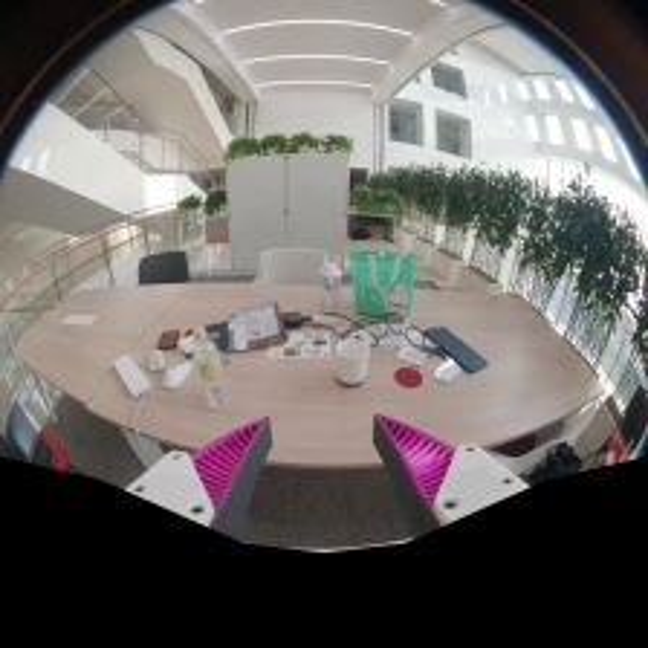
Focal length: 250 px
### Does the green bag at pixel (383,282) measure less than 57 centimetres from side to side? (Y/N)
Y

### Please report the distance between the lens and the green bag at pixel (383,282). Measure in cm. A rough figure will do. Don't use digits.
ninety-eight centimetres

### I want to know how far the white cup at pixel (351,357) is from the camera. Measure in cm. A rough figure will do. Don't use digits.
sixty-four centimetres

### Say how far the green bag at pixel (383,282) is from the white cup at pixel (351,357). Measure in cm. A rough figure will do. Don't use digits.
forty-five centimetres

